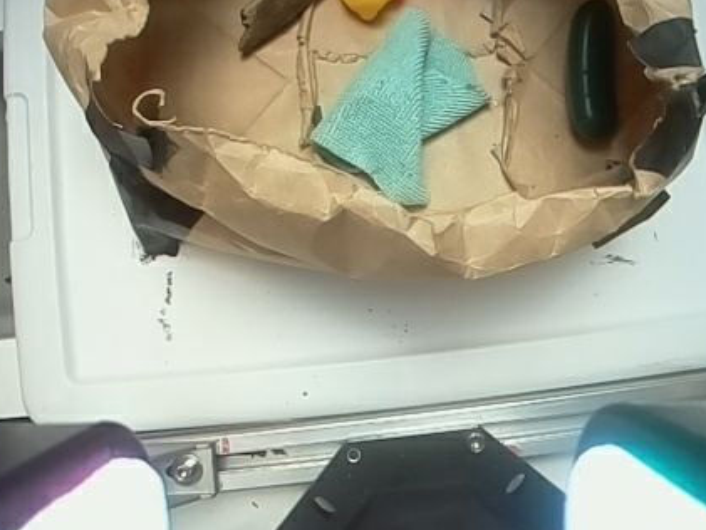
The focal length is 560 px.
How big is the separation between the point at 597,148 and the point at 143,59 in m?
0.246

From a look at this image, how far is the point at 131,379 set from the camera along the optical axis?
28.6 cm

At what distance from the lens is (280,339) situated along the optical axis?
28.6 cm

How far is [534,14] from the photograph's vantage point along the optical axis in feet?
0.966

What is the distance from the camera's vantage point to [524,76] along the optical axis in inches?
11.54

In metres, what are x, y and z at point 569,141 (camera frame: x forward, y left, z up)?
(0.289, -0.114, 0.065)

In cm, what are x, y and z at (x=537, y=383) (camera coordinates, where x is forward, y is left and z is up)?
(28.4, -9.5, -6.1)

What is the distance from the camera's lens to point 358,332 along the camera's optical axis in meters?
0.286

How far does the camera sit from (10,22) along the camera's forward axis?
29.8 cm

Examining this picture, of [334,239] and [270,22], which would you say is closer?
[334,239]

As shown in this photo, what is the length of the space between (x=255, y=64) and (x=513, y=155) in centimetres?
14.6

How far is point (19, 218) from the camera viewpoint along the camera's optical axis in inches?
11.45

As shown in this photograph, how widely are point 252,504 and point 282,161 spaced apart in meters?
0.189

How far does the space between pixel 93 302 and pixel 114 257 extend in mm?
27

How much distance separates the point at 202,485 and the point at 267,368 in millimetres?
68

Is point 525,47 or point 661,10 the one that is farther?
point 525,47

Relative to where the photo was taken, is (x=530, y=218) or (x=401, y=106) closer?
(x=530, y=218)

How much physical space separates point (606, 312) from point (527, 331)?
0.043 metres

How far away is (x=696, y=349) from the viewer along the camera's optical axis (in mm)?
284

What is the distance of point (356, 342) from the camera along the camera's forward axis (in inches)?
11.24

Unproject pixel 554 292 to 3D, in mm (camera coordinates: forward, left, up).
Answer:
(287, -105, -14)
